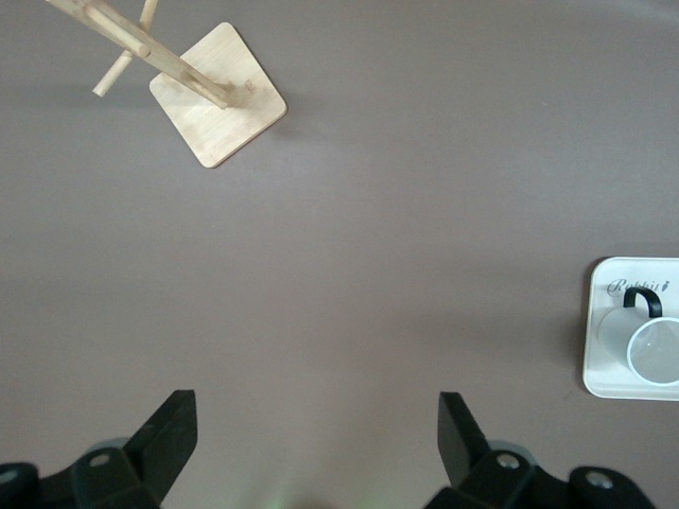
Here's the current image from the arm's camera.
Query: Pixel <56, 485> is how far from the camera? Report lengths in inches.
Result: Looks like 4.0 inches.
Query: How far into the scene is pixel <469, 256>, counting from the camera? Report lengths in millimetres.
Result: Close to 634 millimetres.
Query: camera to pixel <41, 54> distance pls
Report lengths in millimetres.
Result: It's about 650 millimetres away.
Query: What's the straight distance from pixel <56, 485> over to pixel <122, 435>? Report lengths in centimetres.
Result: Somewhere around 74.5 centimetres.
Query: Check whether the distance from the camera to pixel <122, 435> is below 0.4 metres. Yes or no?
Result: No
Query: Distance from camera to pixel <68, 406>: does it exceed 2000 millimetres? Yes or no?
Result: No
